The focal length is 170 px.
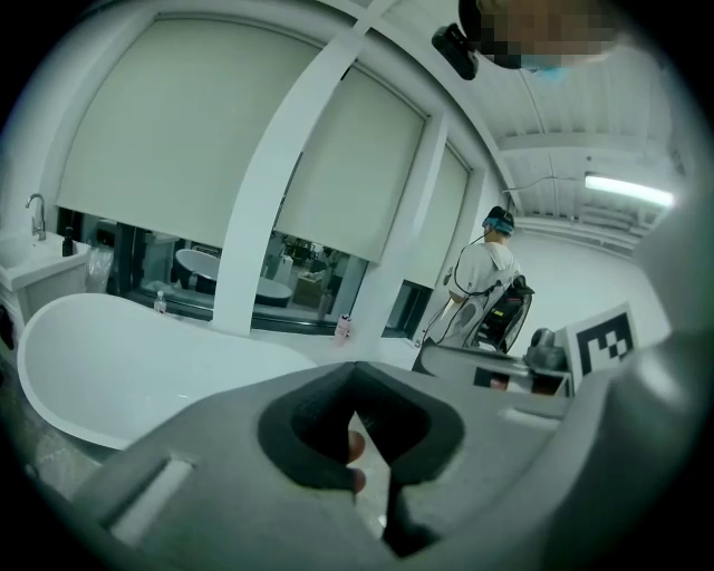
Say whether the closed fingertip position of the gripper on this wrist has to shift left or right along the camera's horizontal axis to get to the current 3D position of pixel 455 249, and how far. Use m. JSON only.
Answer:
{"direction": "right", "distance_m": 1.031}

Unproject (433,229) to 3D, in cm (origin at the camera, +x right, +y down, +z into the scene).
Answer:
(71.9, -52.9, 147.5)

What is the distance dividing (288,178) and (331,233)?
0.420 metres

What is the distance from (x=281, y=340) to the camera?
1092mm

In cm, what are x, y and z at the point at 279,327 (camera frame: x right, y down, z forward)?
(-58.7, 32.1, 117.7)

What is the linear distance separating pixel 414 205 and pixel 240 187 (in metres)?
1.060

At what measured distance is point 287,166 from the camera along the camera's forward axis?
2.213 feet

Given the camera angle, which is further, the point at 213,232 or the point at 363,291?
the point at 363,291

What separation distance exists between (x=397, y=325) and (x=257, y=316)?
1.454m

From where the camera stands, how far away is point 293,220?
2.963ft

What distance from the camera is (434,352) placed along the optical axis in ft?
0.492

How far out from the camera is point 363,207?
1.079m

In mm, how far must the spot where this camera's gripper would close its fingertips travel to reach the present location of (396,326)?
1890

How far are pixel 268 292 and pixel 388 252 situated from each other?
1145 millimetres

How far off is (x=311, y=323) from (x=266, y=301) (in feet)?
1.679

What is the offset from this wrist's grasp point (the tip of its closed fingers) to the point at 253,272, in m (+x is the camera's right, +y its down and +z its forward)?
(-0.520, -0.113, 0.643)

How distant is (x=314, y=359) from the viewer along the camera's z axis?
3.391 feet

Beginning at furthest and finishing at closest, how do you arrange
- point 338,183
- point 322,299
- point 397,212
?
point 322,299
point 397,212
point 338,183

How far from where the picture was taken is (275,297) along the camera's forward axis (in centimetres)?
151.9

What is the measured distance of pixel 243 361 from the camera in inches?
30.39

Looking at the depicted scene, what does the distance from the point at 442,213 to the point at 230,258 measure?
174.1 cm

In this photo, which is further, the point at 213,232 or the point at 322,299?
the point at 322,299

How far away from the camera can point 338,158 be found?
2.954ft

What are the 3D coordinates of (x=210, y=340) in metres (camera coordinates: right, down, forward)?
(-0.746, 0.284, 0.668)

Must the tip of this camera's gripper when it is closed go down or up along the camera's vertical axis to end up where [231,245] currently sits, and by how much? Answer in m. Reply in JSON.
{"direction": "up", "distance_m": 0.235}

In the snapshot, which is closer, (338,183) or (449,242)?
(338,183)

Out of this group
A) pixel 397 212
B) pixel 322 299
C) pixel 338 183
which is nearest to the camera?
pixel 338 183
